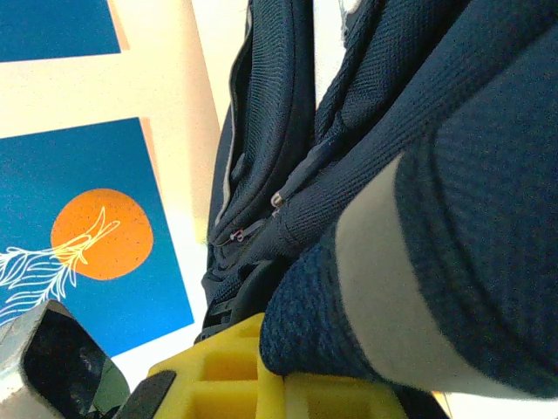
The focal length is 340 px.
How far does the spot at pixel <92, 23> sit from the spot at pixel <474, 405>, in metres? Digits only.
0.707
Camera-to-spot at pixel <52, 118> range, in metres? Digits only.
0.538
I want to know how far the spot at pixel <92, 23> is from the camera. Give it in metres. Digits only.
0.550
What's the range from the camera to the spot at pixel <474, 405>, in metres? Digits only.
0.275
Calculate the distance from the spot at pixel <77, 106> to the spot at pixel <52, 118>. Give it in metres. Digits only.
0.041
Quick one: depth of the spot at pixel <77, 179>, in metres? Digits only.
0.562
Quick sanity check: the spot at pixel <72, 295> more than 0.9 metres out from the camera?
no
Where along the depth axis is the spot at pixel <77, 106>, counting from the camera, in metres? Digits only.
0.552
